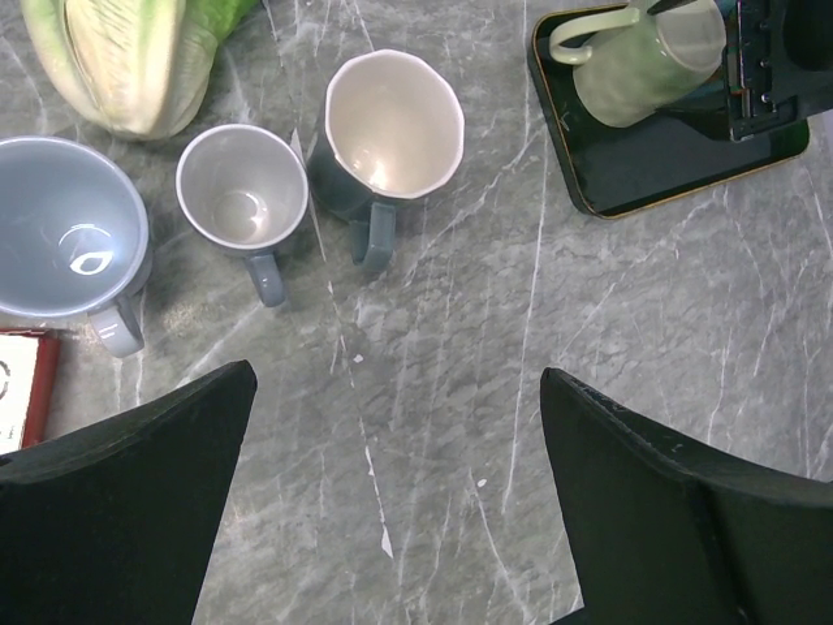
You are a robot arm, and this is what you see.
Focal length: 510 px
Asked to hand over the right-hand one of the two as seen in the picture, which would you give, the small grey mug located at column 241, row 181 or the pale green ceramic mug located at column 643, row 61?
the pale green ceramic mug
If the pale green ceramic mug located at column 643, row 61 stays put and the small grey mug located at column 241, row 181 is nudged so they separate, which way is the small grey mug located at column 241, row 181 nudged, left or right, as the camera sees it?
left
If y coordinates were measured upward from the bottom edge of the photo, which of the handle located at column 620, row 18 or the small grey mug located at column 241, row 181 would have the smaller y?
the small grey mug
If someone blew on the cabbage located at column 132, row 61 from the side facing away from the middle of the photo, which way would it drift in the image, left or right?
right
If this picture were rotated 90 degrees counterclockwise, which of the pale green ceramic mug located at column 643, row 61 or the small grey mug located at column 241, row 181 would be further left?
the pale green ceramic mug
